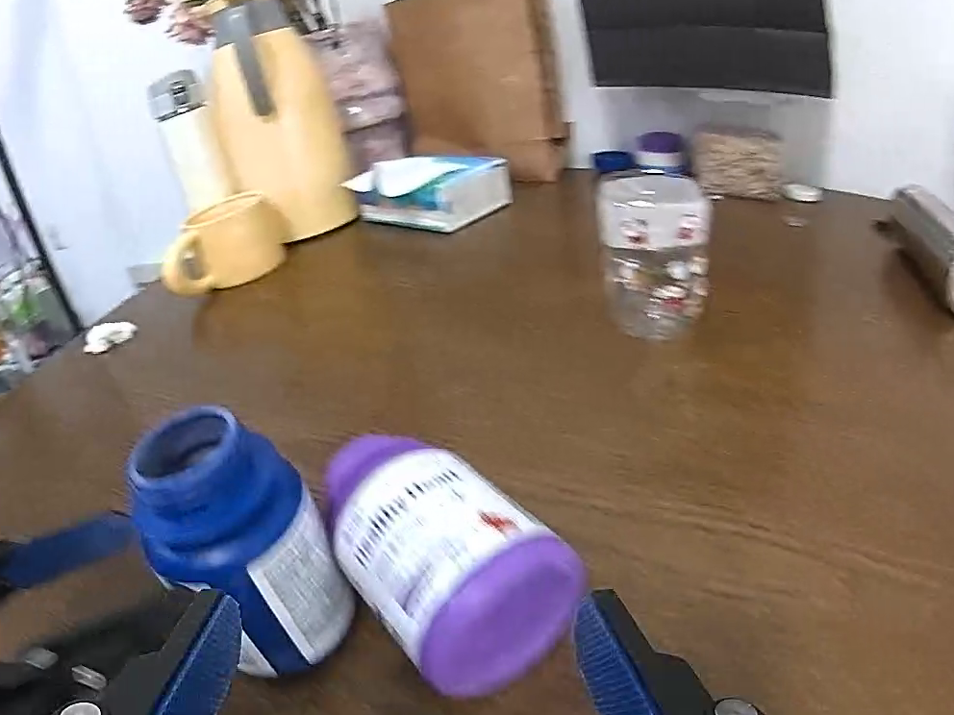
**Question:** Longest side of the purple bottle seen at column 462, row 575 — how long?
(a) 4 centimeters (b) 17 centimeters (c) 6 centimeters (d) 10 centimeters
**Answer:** d

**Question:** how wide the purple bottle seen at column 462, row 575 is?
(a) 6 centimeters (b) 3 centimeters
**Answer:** a

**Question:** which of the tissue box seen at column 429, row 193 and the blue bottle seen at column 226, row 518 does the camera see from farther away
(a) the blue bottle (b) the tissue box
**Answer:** b

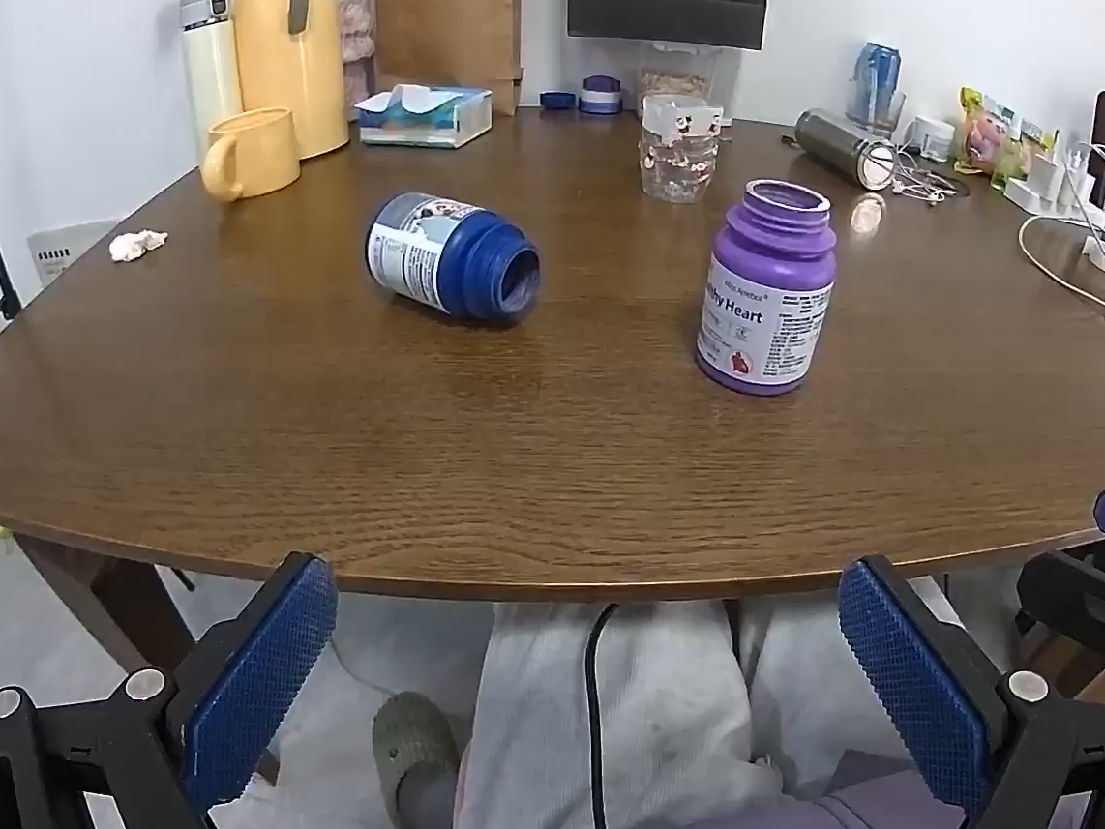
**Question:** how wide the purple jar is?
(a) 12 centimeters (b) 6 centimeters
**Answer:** b

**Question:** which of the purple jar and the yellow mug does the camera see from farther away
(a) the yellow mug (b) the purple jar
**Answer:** a

